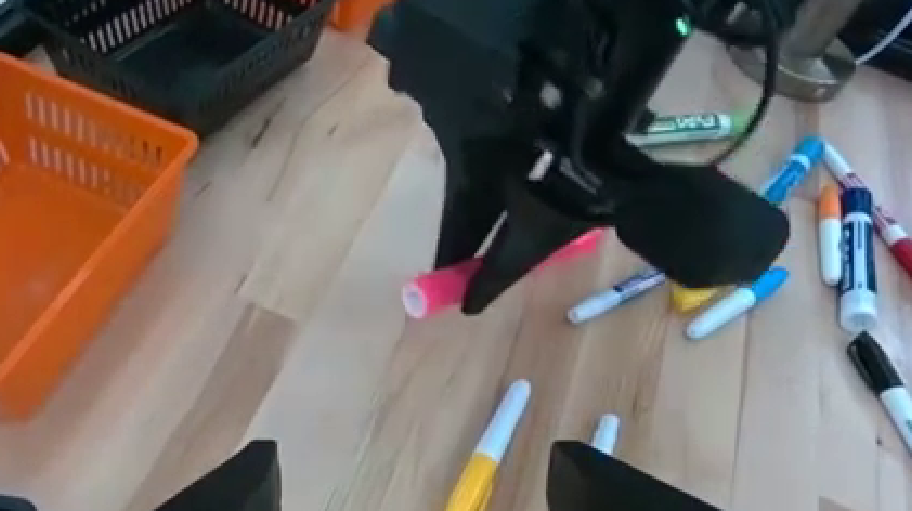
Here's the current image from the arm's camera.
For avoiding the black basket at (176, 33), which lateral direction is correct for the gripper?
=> right
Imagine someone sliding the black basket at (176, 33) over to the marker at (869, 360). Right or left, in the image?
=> right
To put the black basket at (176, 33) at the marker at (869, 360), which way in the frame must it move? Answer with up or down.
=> down
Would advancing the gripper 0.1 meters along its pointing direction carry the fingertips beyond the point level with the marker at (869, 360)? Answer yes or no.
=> no
